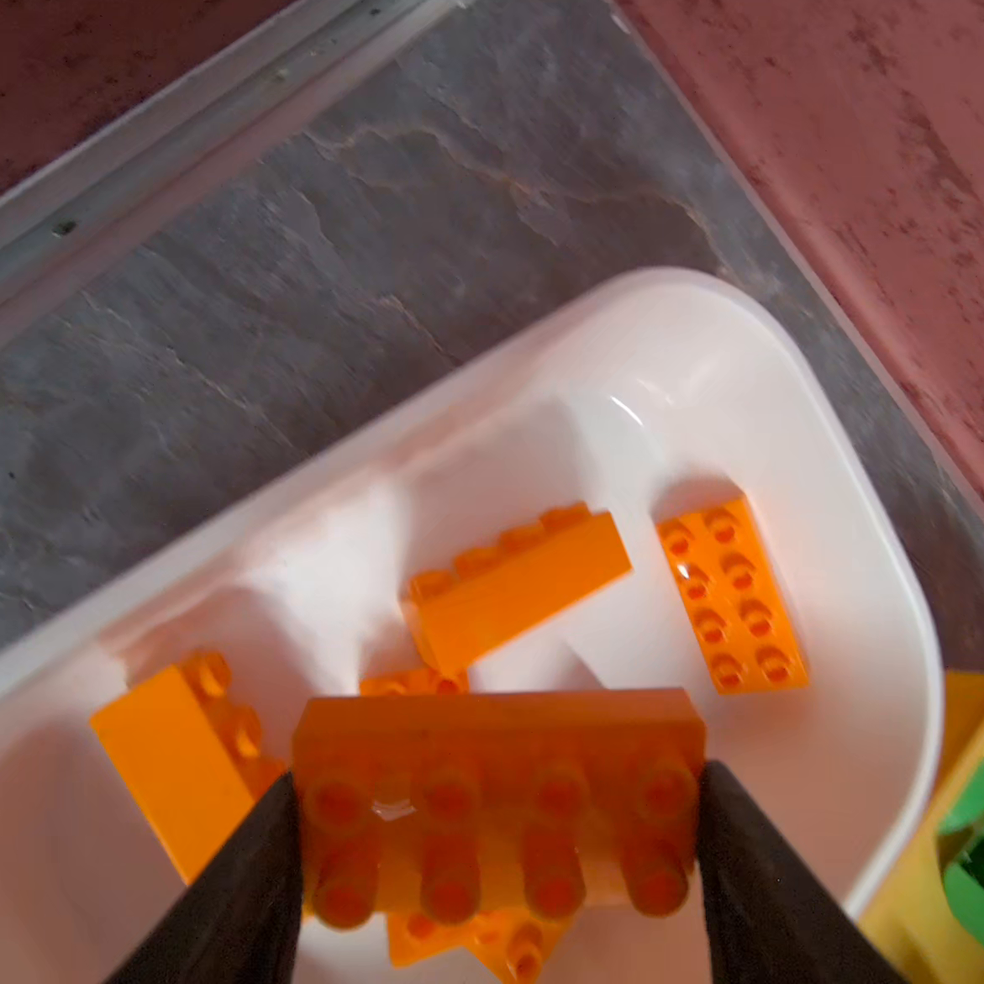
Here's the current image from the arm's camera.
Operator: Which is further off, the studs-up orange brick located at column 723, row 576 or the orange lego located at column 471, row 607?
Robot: The studs-up orange brick.
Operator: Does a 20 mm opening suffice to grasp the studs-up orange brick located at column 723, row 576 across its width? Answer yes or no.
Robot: No.
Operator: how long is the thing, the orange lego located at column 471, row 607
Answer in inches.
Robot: 2.6 in.
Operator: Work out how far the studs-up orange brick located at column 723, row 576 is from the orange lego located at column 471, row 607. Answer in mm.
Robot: 96 mm.
